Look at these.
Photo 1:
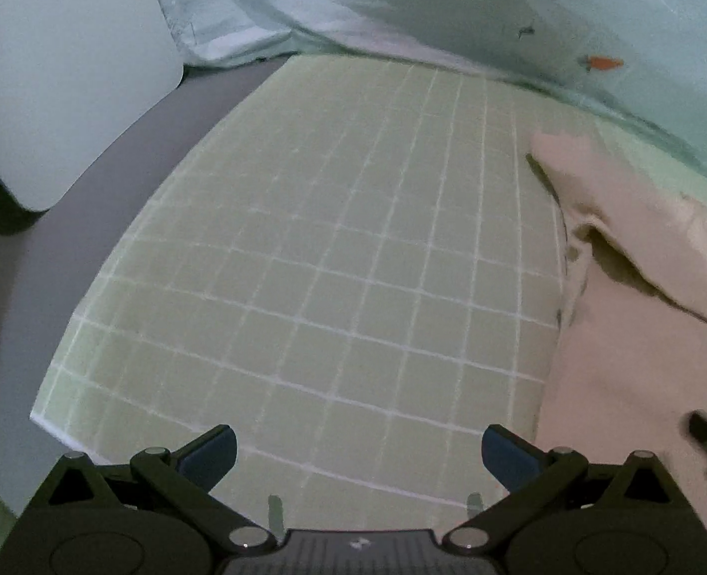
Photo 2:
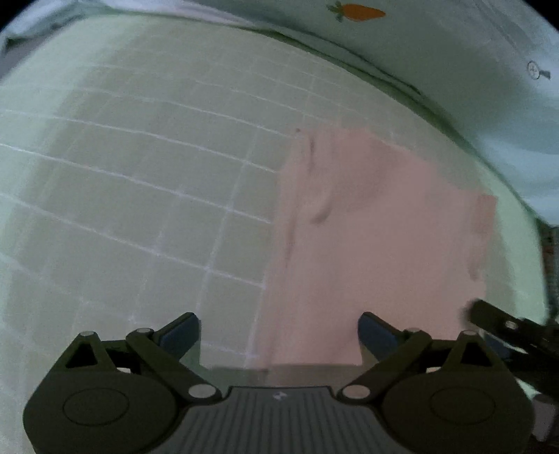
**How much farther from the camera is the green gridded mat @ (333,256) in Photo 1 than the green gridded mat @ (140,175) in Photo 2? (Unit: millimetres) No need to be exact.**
78 mm

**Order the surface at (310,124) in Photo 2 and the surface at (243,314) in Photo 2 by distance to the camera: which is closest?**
the surface at (243,314) in Photo 2

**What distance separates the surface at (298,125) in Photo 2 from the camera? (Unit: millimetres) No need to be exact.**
273 mm

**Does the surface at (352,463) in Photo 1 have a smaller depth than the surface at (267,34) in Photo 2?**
yes

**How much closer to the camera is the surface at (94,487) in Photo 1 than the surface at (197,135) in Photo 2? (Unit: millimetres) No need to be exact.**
172 mm

